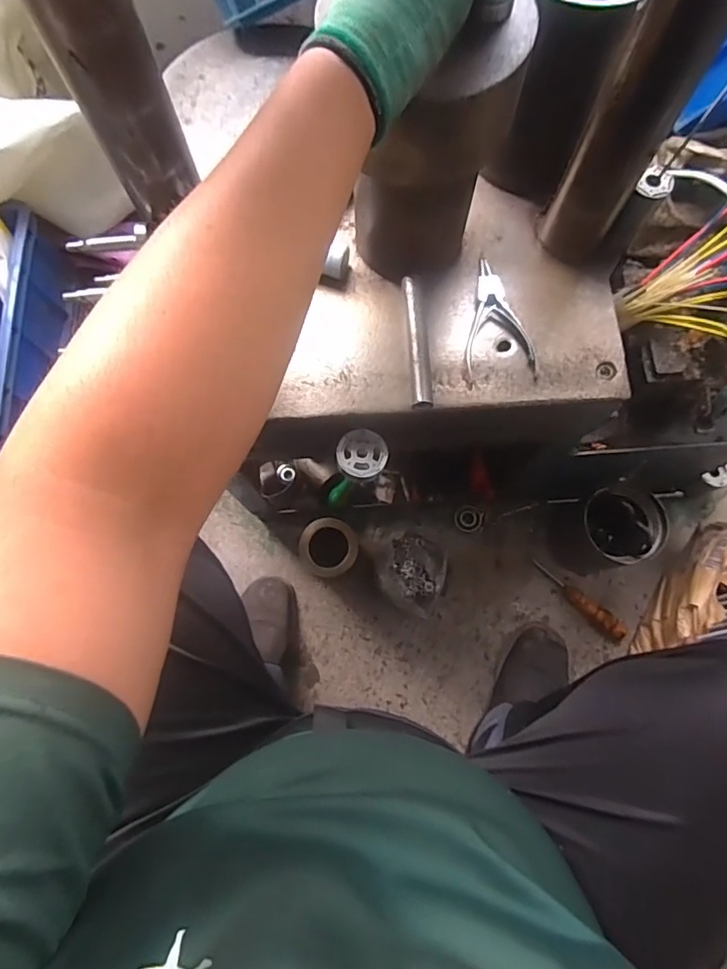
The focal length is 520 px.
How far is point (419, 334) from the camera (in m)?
0.51
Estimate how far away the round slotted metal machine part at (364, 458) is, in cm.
54.4
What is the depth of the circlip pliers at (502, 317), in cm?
52.9
